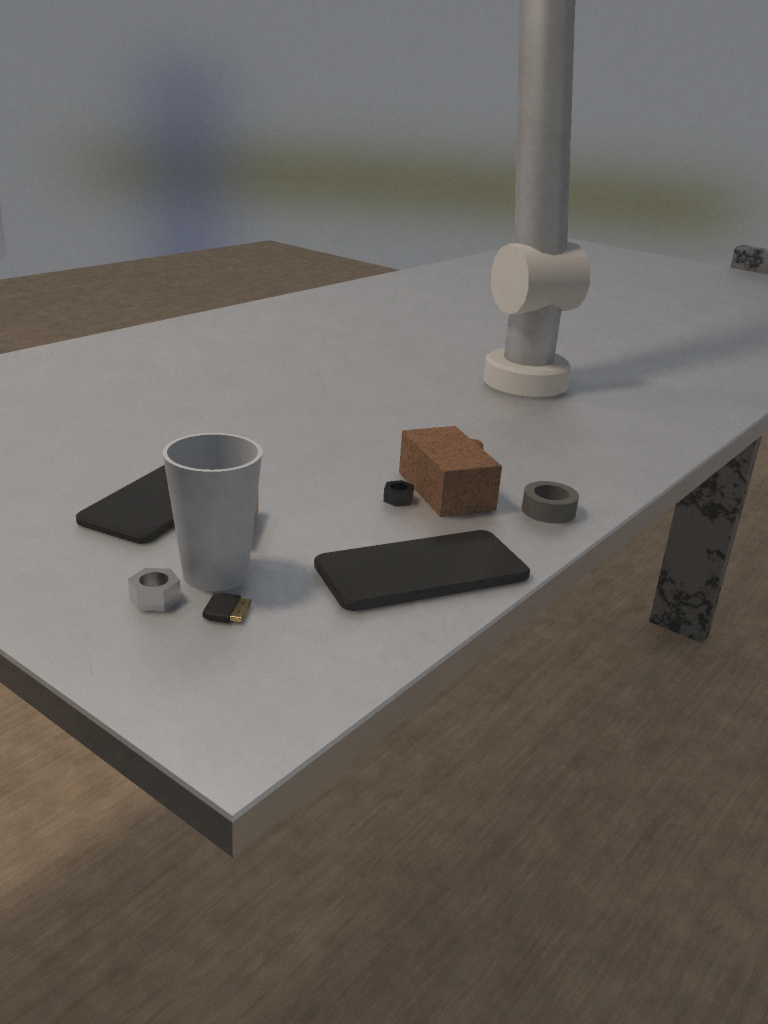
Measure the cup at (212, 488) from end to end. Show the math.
True size ≈ 11.7 cm
Edge pixels: (212, 433), (212, 590)
Apparent size = 590 − 433 = 157 px
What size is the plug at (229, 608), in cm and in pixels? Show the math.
True size ≈ 2.8 cm
Edge pixels: (206, 605), (246, 611)
Apparent size = √((246 − 206)² + (611 − 605)²) = 40 px
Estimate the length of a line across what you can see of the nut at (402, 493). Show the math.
True size ≈ 2.6 cm
Edge pixels: (384, 493), (413, 493)
Apparent size = 413 − 384 = 29 px
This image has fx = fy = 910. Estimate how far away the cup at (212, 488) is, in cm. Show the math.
Depth = focal length × true size / apparent size = 910 × 11.7 / 157 = 67.8 cm
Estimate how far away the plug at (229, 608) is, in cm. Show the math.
Depth = focal length × true size / apparent size = 910 × 2.8 / 40 = 63.7 cm
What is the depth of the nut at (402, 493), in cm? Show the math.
Depth = focal length × true size / apparent size = 910 × 2.6 / 29 = 81.6 cm
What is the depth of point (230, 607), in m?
0.650
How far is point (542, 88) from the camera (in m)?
1.013
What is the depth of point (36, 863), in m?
1.592
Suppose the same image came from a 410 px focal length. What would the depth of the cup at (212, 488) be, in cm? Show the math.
Depth = focal length × true size / apparent size = 410 × 11.7 / 157 = 30.6 cm
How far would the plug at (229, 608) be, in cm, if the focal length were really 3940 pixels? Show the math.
Depth = focal length × true size / apparent size = 3940 × 2.8 / 40 = 275.8 cm
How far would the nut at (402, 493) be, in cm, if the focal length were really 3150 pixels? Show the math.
Depth = focal length × true size / apparent size = 3150 × 2.6 / 29 = 282.4 cm
